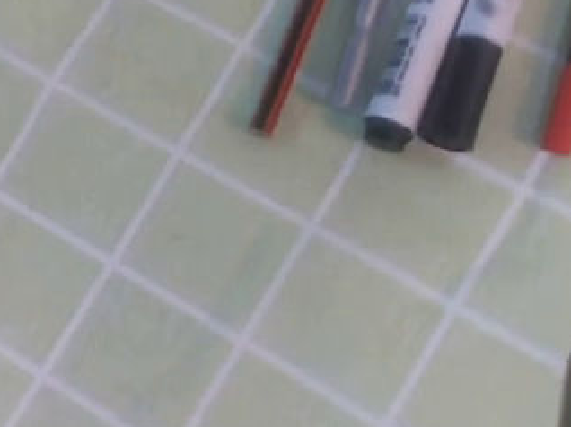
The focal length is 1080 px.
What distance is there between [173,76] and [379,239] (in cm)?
8.6

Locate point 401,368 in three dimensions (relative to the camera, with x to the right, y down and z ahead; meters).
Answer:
(0.034, 0.046, 0.319)

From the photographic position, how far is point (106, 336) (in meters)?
0.332

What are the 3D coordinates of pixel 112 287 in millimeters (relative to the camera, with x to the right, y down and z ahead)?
(-54, 23, 336)

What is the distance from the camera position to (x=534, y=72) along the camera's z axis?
1.098ft

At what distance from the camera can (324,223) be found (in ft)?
1.089

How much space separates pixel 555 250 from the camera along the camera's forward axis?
321 mm

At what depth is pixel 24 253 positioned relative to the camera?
34.2 cm

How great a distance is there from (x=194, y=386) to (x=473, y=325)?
0.277ft

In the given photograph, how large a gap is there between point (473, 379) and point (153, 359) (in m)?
0.095

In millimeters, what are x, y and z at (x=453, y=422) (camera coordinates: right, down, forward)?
(48, 60, 314)

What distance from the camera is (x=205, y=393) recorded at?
0.324 meters

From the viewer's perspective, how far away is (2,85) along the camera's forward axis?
14.06 inches

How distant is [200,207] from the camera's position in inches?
13.32

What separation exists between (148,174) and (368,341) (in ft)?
0.287

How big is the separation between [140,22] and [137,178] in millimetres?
53

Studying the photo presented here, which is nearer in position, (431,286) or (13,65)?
(431,286)

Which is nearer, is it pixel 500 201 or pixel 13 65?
pixel 500 201

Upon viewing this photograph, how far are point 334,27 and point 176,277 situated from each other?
9.3 centimetres

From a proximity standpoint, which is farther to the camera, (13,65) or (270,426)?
(13,65)

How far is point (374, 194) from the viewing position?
0.332m
